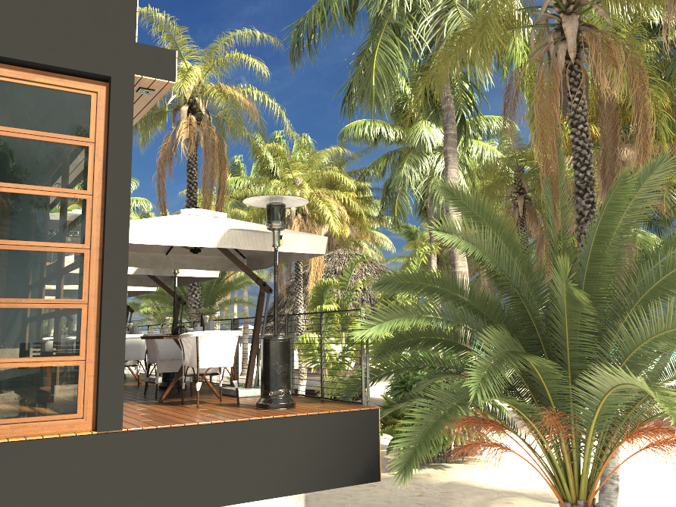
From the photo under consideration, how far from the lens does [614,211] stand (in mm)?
6577

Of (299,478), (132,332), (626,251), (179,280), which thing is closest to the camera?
(299,478)

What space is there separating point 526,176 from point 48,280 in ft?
66.1

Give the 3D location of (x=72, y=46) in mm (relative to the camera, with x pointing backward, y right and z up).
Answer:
(-5586, -2210, 1723)

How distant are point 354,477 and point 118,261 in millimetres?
3027

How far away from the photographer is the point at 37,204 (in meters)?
5.41

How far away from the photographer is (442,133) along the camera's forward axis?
29.8 meters

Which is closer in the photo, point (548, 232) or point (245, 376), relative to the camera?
point (548, 232)

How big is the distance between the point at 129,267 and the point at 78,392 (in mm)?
4854

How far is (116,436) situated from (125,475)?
1.05 ft

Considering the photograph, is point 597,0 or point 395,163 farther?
point 395,163

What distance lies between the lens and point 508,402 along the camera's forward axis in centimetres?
664

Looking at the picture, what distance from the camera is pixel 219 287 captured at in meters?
22.6

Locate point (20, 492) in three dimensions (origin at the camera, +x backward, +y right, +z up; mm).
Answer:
(-5065, -2338, -1754)

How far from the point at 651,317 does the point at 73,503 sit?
5.74 meters

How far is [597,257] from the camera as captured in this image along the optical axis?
7010mm

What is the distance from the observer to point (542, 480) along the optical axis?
11614 mm

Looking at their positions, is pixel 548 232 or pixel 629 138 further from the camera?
pixel 629 138

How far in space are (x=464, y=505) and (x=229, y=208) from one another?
38.4 m

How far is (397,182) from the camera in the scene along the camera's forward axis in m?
30.2

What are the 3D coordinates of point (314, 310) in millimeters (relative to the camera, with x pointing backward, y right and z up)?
(-16215, -553, -1362)

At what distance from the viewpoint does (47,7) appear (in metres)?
5.51

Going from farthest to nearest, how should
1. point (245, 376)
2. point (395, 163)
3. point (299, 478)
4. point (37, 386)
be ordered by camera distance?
point (245, 376) → point (395, 163) → point (299, 478) → point (37, 386)
